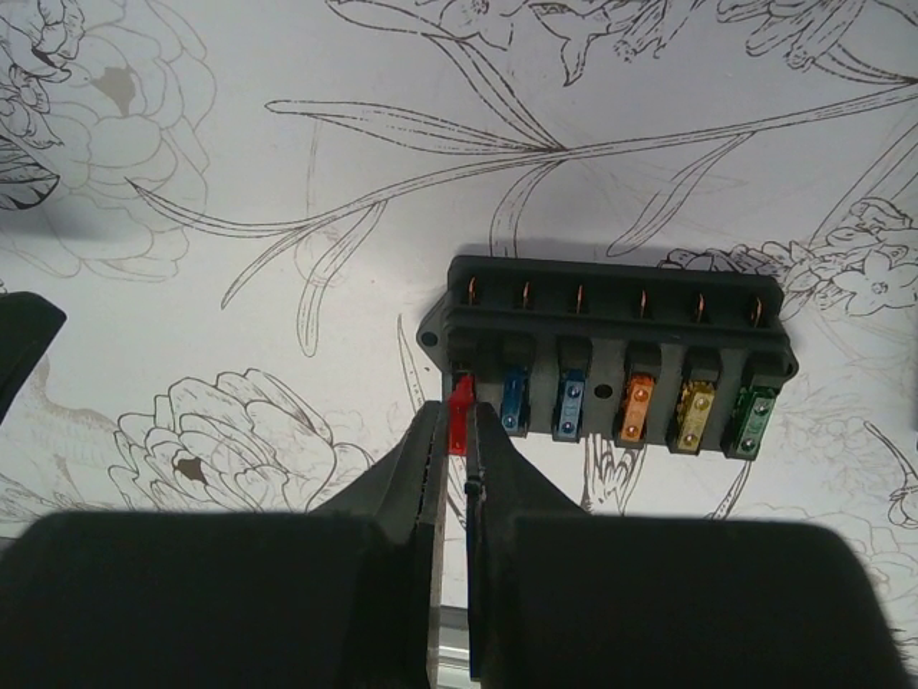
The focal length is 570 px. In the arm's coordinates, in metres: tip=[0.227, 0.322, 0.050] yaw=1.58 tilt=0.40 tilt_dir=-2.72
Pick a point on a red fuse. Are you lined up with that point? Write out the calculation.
Red fuse: at (461, 402)
Spot straight below the gripper: (451, 388)
Gap right in the image ≈ 0.005 m
Gap up in the image ≈ 0.008 m (as if seen from straight overhead; perspective puts the point's pixel below the landing spot)
Image right, in the arm's axes = (cos(yaw), sin(yaw)) = (cos(1.58), sin(1.58)) = (-0.009, 1.000)
Image up, in the arm's axes = (-sin(yaw), cos(yaw)) = (-1.000, -0.009)
Move = gap right × image right + gap up × image up = 0.005 × (-0.009, 1.000) + 0.008 × (-1.000, -0.009) = (-0.008, 0.005) m
Target = tip + move = (0.227, 0.322) + (-0.008, 0.005) = (0.219, 0.327) m
Distance to move = √((-0.008)² + 0.005²) = 0.009 m
Lined up (within 0.02 m)? 0.009 < 0.02, so yes
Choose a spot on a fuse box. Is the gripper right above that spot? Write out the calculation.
Fuse box: at (636, 355)
Spot straight below the gripper: (451, 388)
Gap right in the image ≈ 0.048 m
Gap up in the image ≈ 0.015 m
Image right, in the arm's axes = (cos(yaw), sin(yaw)) = (cos(1.58), sin(1.58)) = (-0.009, 1.000)
Image up, in the arm's axes = (-sin(yaw), cos(yaw)) = (-1.000, -0.009)
Move = gap right × image right + gap up × image up = 0.048 × (-0.009, 1.000) + 0.015 × (-1.000, -0.009) = (-0.015, 0.048) m
Target = tip + move = (0.227, 0.322) + (-0.015, 0.048) = (0.212, 0.370) m
Distance to move = √((-0.015)² + 0.048²) = 0.050 m
Lined up (within 0.02 m)? 0.050 ≥ 0.02, so no
